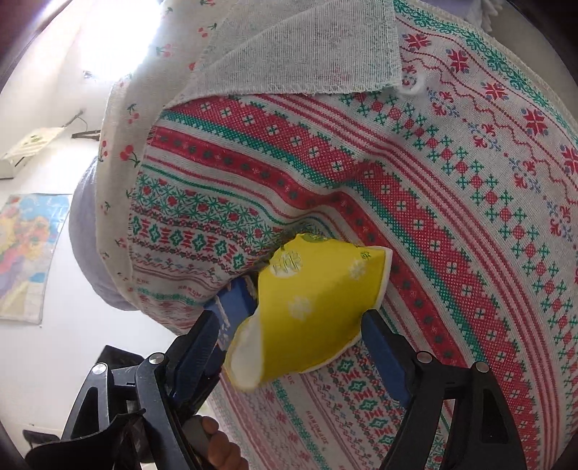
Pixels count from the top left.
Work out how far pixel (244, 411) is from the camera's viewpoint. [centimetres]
Approximately 24.9 centimetres
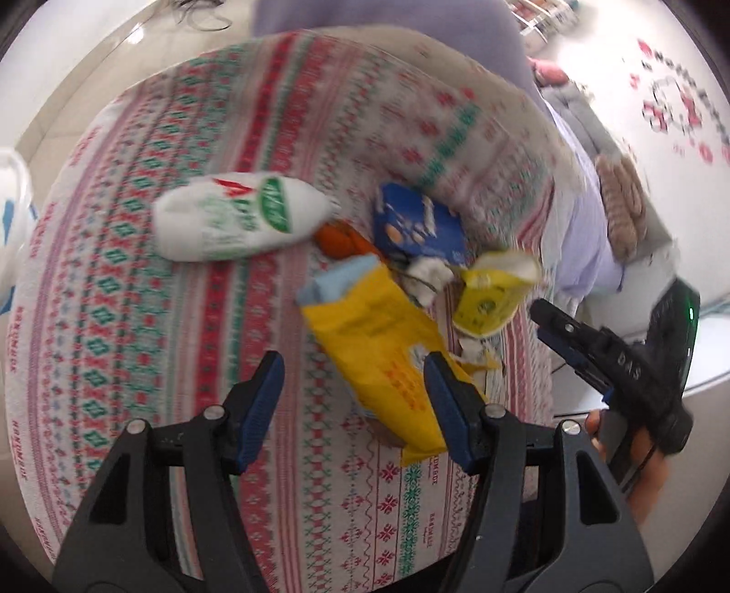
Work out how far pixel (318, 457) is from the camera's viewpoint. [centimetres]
Approximately 15.5 centimetres
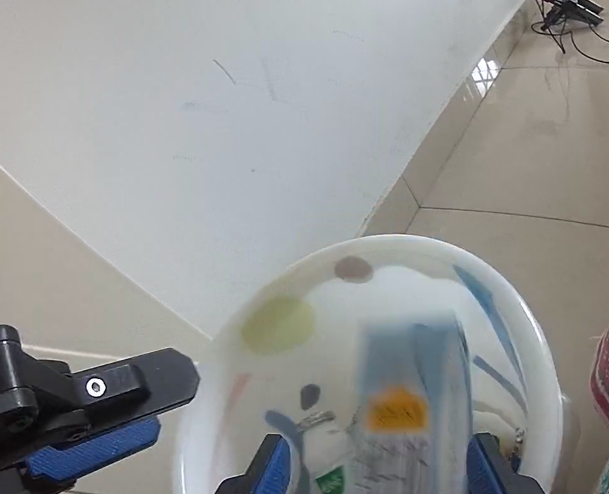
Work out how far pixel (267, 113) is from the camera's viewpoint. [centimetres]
Approximately 44.5 centimetres
